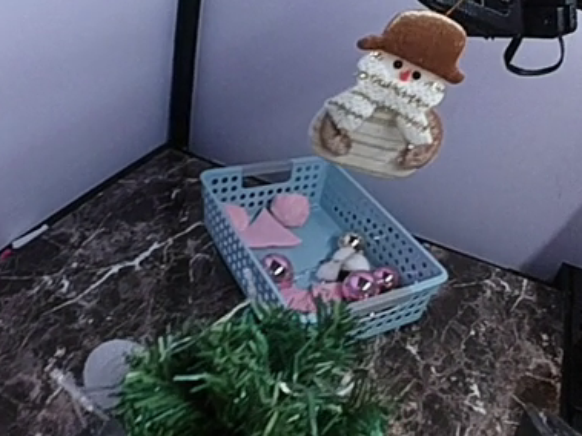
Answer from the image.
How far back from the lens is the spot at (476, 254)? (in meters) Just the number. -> 0.859
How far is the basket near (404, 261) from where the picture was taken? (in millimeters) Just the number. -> 661
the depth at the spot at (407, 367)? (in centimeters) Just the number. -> 58.5
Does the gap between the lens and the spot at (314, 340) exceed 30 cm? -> No
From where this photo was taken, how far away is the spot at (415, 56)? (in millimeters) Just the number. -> 267
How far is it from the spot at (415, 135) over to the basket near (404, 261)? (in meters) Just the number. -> 0.386
